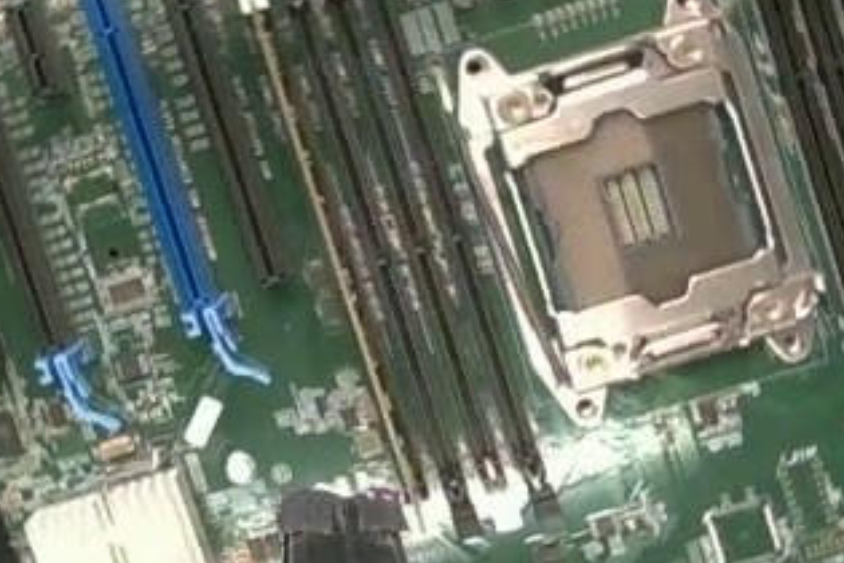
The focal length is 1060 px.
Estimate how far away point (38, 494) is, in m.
0.293
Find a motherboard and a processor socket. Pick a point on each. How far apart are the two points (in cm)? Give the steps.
Motherboard: pixel (438, 108), depth ≈ 27.9 cm
Processor socket: pixel (636, 199), depth ≈ 27.5 cm
Offset in the image plane ≈ 5.7 cm
Depth offset = 27.9 − 27.5 = 0.4 cm
Total distance = √(offset in the image plane² + depth offset²) = √(5.7² + 0.4²) = 5.7 cm
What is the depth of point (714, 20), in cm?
26.9
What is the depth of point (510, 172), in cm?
27.4
